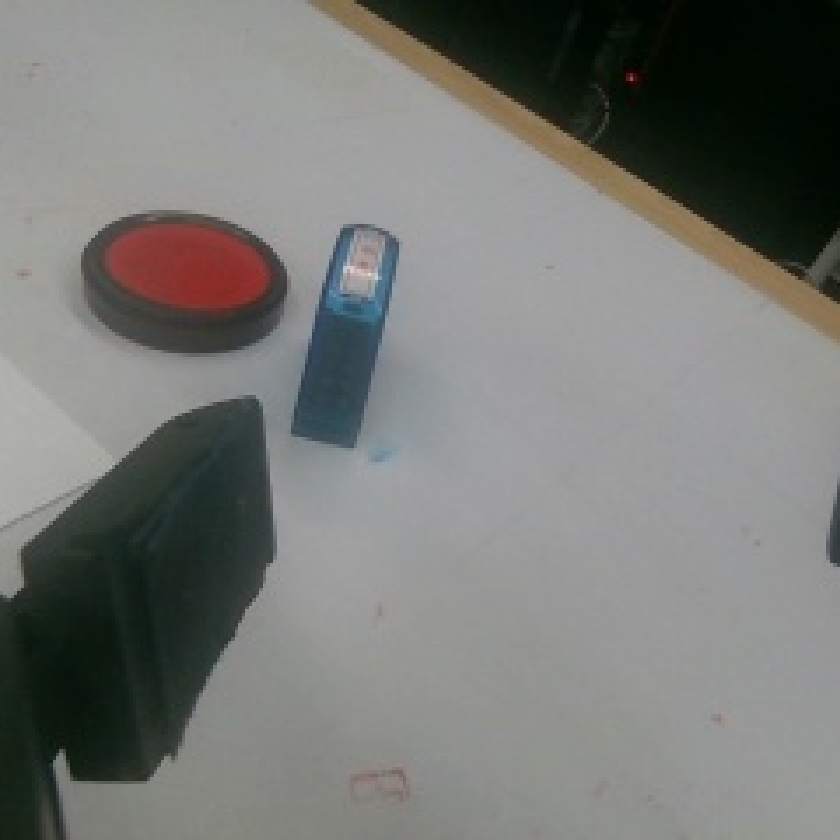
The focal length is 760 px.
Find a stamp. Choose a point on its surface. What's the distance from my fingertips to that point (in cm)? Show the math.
Where the fingertips would meet: at (552, 464), depth ~ 11.2 cm
Stamp: at (348, 330), depth ~ 21.9 cm
Forward = object depth - fingertip depth = 21.9 - 11.2 = 10.7 cm
Right of the fingertips ~ -5.0 cm
Down from the fingertips ~ -3.2 cm
Straight-line distance = sqrt(forward**2 + right**2 + down**2) = sqrt(10.7**2 + (-5.0)**2 + (-3.2)**2) = 12.2 cm
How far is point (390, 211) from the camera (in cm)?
36.9
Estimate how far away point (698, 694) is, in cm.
22.3
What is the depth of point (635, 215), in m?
0.45
